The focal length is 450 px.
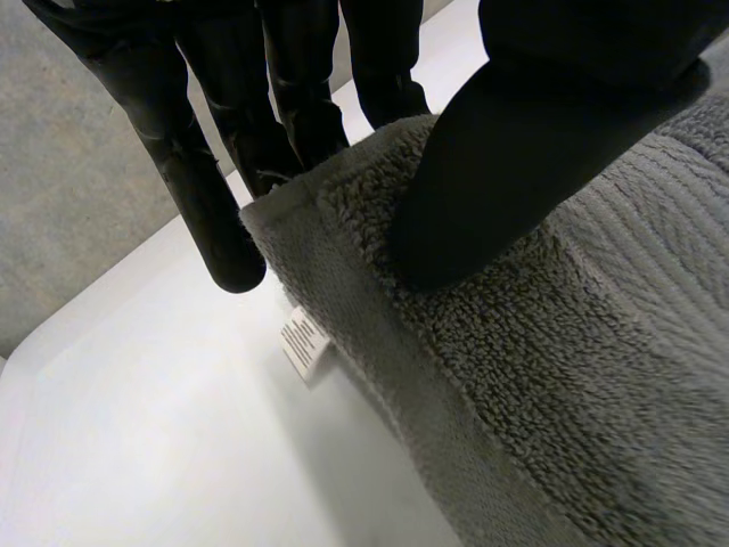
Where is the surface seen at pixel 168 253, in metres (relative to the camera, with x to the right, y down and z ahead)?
(-0.244, -0.029, 0.550)

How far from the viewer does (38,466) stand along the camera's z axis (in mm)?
347

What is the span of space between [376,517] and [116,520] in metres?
0.171

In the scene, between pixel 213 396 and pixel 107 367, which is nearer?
pixel 213 396

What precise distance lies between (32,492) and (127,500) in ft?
0.384

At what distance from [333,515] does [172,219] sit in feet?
1.803

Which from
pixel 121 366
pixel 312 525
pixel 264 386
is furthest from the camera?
pixel 121 366

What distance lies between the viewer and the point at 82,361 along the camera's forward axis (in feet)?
1.435

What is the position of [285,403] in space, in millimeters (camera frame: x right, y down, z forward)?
(-48, 75, 265)

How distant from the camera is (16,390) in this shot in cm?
48.0

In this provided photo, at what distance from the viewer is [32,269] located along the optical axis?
0.582 meters

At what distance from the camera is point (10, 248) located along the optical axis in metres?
0.562

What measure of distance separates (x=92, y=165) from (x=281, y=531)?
550mm

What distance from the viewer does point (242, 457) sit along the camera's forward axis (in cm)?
25.0

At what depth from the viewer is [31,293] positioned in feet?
1.936

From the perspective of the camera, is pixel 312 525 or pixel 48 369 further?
pixel 48 369

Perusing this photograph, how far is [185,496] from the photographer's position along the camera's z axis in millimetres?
249

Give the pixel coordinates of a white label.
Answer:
(304, 343)
